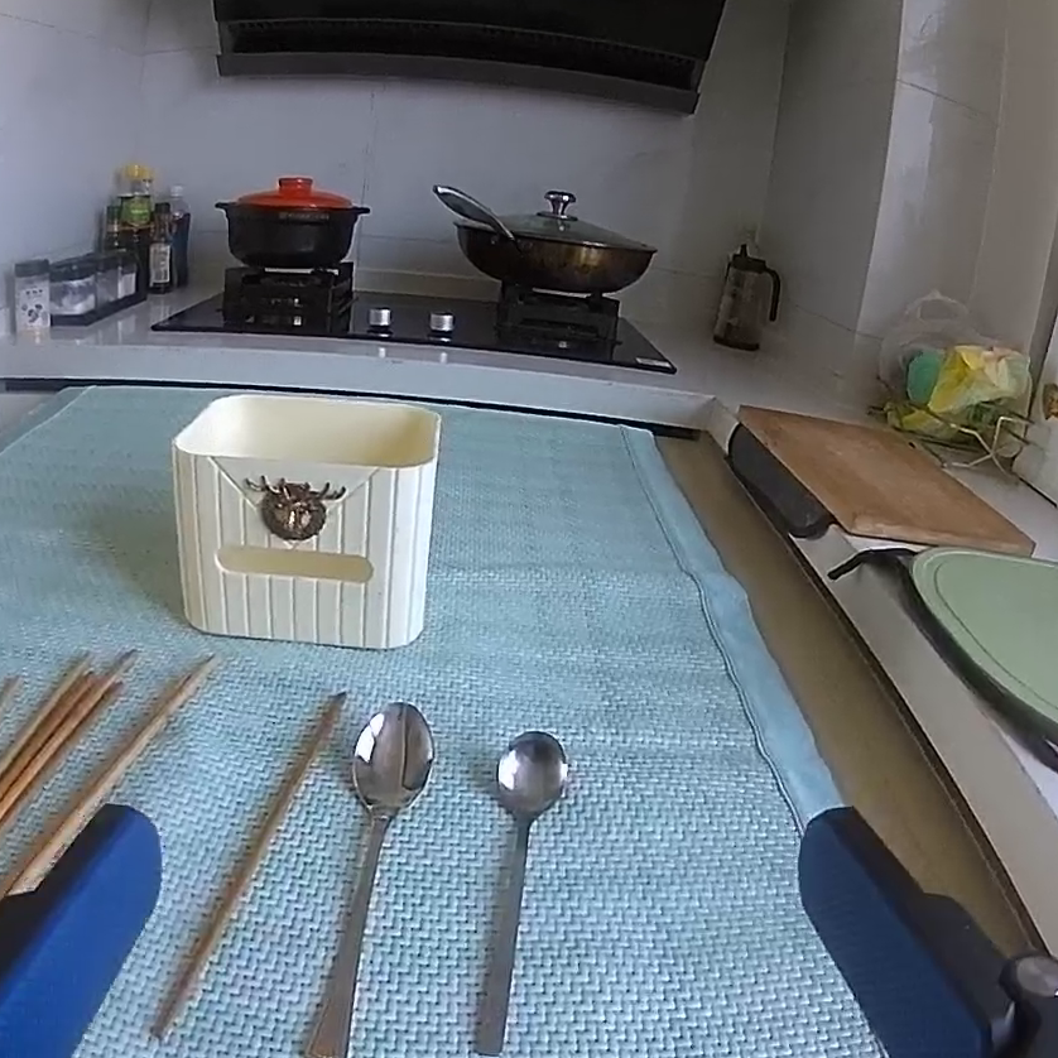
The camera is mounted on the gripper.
[request] Were the cream ribbed box near (302, 500) exchanged with an item placed at the very middle of the picture, in which direction, left or right, would the cream ribbed box near (302, 500) be carried?
[reply] right
[request] For the slowest grab of the green board near (1053, 638), should the gripper parked at the right or left edge of the picture be used?
[reply] left
